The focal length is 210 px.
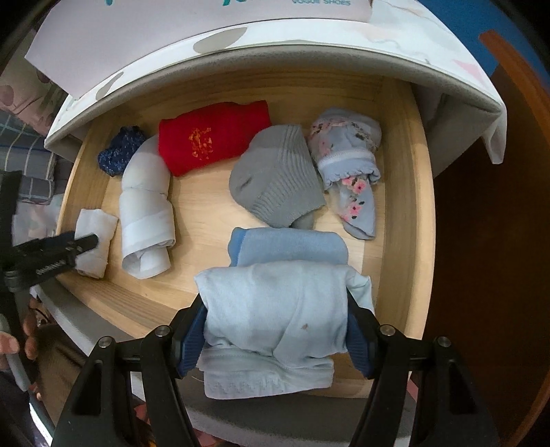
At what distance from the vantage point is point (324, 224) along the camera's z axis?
0.190 meters

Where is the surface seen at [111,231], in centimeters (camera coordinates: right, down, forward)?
(-22.0, -0.2, 22.6)

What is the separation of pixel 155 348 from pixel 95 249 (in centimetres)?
23.0

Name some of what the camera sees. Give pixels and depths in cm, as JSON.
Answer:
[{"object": "pale blue folded underwear", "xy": [275, 309], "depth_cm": 9.0}]

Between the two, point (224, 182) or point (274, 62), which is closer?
point (274, 62)

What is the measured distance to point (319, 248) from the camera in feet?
0.479

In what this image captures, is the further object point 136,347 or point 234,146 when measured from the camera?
point 234,146

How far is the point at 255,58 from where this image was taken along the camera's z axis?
3.02 inches

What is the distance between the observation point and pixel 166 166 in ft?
0.656

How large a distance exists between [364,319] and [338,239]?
0.246 feet

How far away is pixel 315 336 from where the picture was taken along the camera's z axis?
0.087 metres

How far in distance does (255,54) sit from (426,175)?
0.126 m

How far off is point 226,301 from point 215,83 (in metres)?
0.255

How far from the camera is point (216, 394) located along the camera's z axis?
80mm

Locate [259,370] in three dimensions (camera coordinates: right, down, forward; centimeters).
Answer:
(-0.7, 6.5, 8.6)

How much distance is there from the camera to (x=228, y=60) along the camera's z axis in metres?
0.078

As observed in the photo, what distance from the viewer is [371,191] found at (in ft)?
0.557

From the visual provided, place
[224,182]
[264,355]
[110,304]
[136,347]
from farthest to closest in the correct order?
[224,182] → [110,304] → [264,355] → [136,347]
